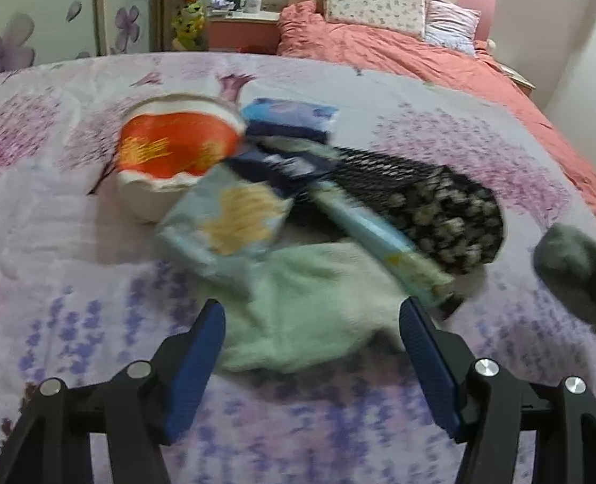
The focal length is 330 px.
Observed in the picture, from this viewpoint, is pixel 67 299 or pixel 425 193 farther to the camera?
pixel 425 193

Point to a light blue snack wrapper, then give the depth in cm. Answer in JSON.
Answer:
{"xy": [231, 224], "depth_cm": 15.5}

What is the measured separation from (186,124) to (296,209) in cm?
8.8

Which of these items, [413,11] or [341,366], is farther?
[413,11]

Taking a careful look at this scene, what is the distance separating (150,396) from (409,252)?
0.470 ft

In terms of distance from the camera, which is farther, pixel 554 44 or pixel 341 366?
pixel 554 44

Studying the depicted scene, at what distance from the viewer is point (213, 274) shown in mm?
144

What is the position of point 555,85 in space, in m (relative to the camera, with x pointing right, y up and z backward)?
(2.454, 1.478, -2.128)

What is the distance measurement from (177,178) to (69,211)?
87 mm

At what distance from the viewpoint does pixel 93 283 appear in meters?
0.150

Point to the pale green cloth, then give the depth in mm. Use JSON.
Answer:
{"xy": [311, 310], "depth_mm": 145}

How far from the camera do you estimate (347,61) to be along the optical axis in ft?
3.761

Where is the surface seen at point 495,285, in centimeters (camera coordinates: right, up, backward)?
(13.3, -3.1, -19.0)

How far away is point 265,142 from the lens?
20.8cm

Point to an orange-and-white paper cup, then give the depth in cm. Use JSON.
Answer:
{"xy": [173, 155], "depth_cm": 17.7}

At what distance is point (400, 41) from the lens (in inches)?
59.80

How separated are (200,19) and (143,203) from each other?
2.027 m

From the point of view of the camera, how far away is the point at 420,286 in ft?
0.520

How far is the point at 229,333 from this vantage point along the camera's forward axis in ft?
0.451

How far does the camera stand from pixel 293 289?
0.503 ft
